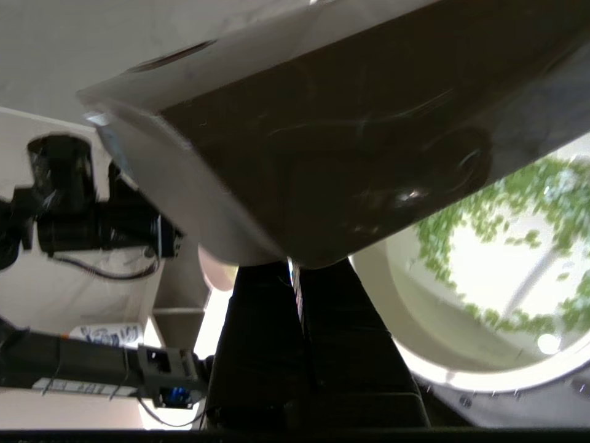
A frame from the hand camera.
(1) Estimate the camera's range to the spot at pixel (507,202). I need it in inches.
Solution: 14.4 in.
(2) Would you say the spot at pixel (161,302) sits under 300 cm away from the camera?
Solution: Yes.
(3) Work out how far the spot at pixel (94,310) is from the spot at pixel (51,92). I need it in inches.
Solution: 36.4 in.
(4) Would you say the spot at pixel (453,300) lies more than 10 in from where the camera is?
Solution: Yes.
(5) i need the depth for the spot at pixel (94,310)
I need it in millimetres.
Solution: 1276 mm.
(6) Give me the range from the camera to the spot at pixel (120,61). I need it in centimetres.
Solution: 59.3 cm.
